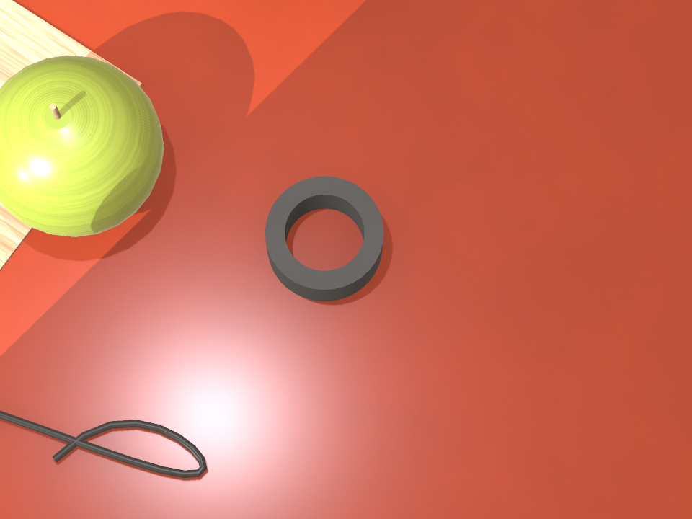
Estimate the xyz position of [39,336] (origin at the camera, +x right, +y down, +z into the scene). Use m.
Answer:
(-0.125, 0.031, 0.614)

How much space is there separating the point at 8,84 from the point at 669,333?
0.924ft

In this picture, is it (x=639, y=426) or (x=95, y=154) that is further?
(x=639, y=426)

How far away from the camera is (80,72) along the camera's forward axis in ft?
1.897

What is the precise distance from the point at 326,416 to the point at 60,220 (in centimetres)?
13.0

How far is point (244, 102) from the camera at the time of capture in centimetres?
64.2

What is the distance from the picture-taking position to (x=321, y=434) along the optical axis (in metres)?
0.603

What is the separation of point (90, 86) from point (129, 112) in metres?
0.018

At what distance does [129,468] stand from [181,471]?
22 millimetres

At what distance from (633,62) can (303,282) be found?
0.175 meters

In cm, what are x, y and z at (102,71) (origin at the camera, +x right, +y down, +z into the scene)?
(-9.4, -7.2, 58.3)

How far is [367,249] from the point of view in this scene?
1.984ft

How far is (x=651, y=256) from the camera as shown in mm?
624

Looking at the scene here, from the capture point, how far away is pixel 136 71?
64.5cm

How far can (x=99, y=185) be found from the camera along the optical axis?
1.877ft

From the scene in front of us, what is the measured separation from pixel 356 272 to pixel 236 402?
7.1 cm

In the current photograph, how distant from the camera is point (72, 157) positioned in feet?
1.858

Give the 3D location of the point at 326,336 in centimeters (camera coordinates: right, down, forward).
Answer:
(-0.8, 3.1, 61.4)

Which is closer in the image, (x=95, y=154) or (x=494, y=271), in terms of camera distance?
(x=95, y=154)

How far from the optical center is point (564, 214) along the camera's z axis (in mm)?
629
